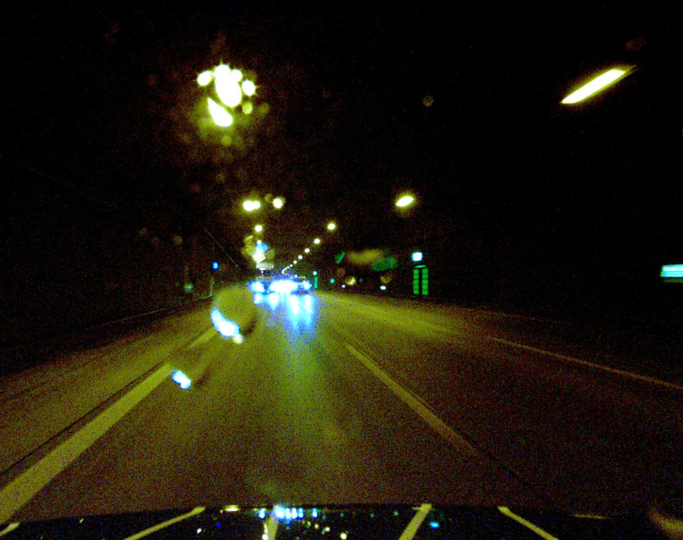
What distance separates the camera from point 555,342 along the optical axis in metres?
11.2

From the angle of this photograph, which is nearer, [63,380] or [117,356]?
[63,380]

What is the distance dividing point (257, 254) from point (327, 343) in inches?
2370

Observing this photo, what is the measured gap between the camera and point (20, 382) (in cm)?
688

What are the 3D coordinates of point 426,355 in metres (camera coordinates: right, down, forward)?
(1.73, 1.79, 9.49)

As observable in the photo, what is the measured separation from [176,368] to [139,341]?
4687 mm

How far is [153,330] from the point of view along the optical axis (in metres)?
14.4

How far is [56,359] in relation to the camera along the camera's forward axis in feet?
28.2

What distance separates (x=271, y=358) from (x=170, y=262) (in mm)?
15996

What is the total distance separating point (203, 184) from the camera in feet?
49.9

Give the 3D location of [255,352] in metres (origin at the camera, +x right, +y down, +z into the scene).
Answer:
(-2.02, 1.89, 9.89)

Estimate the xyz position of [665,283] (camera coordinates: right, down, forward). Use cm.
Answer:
(848, 37, 1307)

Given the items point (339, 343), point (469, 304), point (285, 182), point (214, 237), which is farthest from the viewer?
point (214, 237)

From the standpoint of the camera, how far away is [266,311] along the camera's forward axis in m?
22.3

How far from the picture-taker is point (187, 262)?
2778 cm

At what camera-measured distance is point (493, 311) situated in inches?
789

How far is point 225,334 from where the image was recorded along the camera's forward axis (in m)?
13.1

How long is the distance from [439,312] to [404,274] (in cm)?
1544

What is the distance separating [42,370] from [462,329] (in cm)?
1115

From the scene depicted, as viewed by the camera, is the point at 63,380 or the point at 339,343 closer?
the point at 63,380

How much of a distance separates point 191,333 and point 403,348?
707 cm

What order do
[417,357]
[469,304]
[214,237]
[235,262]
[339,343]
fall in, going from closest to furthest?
[417,357] < [339,343] < [469,304] < [214,237] < [235,262]

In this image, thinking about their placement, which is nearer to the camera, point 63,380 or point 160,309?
point 63,380
